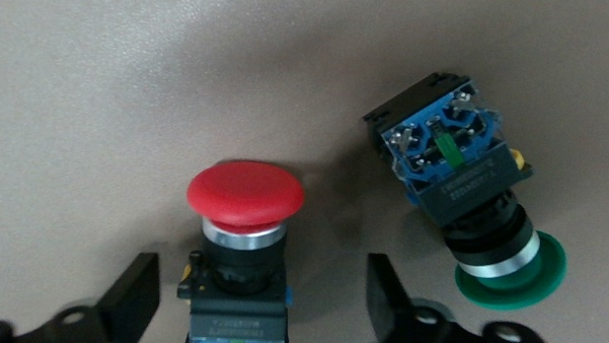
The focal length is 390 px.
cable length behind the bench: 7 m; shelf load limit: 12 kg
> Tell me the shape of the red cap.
Round, like a mushroom top
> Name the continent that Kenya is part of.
Kenya is part of Africa.
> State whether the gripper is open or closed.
Open
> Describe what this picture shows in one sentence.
Two push-button switches, one with a red mushroom-shaped cap and one with a green cap, lie on a plain light surface near the black fingers of a gripper.
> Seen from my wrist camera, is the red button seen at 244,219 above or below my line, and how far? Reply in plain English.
Target offset 3.3 cm up.
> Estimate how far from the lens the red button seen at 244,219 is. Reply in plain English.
That's 12.4 cm.
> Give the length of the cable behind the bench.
7 m
